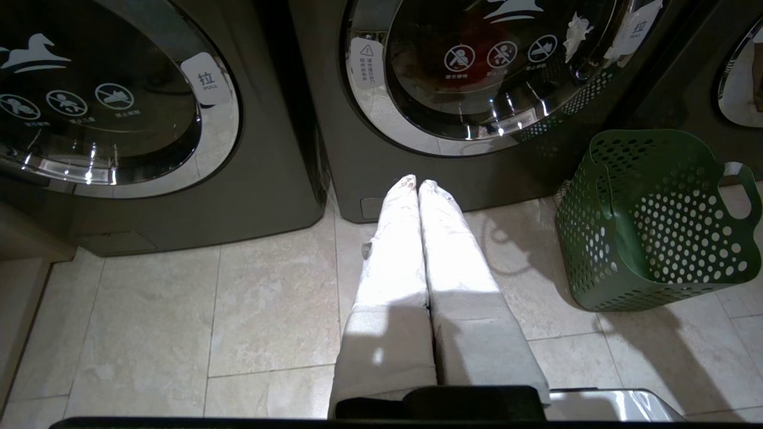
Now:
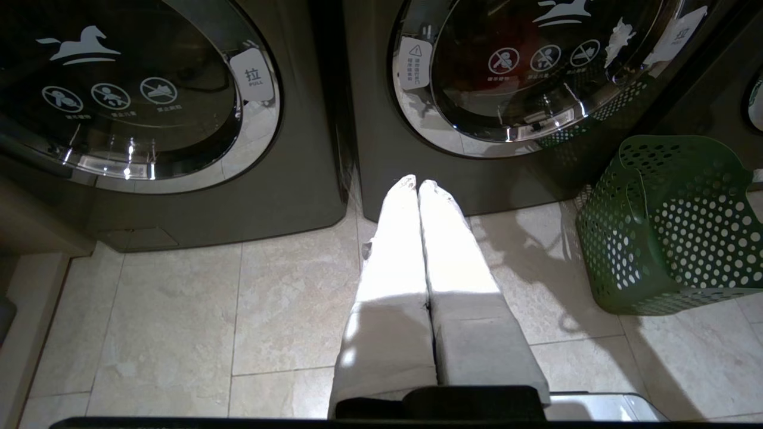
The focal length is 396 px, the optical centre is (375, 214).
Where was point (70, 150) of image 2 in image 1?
[30, 154]
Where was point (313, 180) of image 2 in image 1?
[284, 181]
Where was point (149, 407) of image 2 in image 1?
[126, 410]
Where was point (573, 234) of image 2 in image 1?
[552, 231]
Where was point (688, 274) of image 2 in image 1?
[665, 269]
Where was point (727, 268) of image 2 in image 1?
[701, 263]
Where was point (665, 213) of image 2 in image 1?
[644, 208]
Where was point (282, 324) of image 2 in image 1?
[258, 325]
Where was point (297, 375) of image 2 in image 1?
[272, 376]
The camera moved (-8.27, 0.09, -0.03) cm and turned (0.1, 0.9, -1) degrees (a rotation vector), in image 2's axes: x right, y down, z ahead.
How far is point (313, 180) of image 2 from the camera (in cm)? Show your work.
Match in image 1: (284, 181)
Lens distortion: small
Corrected for the turn = (284, 181) rotated by (-0.1, -0.9, 1) degrees = (278, 180)
Shift in x = 278 − 313 = -35 px
Pixels from centre = 278 − 375 = -97 px
Depth = (focal length × move right − pixels from centre × move ahead) ÷ shift = (396 × (-8.27) − (-97) × (-0.03)) ÷ (-35) = (-3274.92 − 2.91) ÷ (-35) = -3277.83 ÷ (-35) = 93.7 cm
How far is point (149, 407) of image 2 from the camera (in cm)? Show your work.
Match in image 1: (126, 410)
Lens distortion: small
Corrected for the turn = (126, 410) rotated by (-0.1, -0.9, 1) degrees = (114, 408)
Shift in x = 114 − 149 = -35 px
Pixels from centre = 114 − 375 = -261 px
Depth = (focal length × move right − pixels from centre × move ahead) ÷ shift = (396 × (-8.27) − (-261) × (-0.03)) ÷ (-35) = (-3274.92 − 7.83) ÷ (-35) = -3282.75 ÷ (-35) = 93.8 cm
